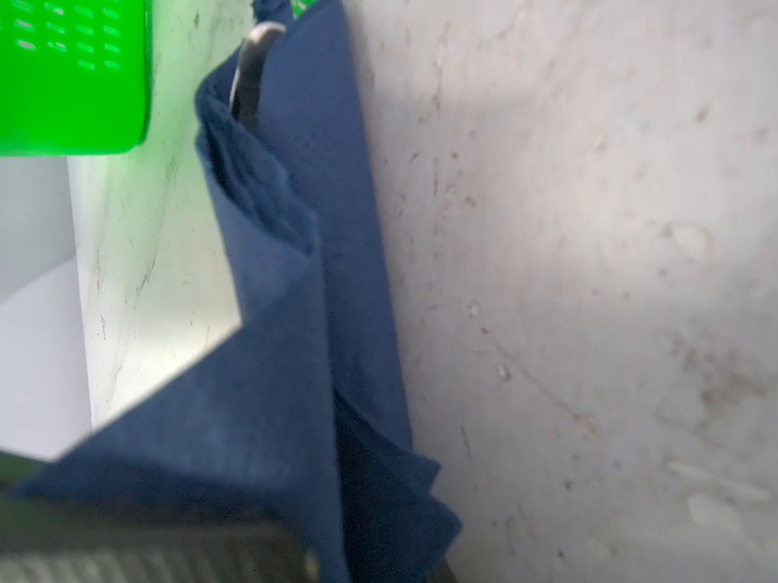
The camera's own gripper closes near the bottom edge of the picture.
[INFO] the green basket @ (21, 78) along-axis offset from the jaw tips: 164 millimeters.
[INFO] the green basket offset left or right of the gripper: Left: 163 millimeters.
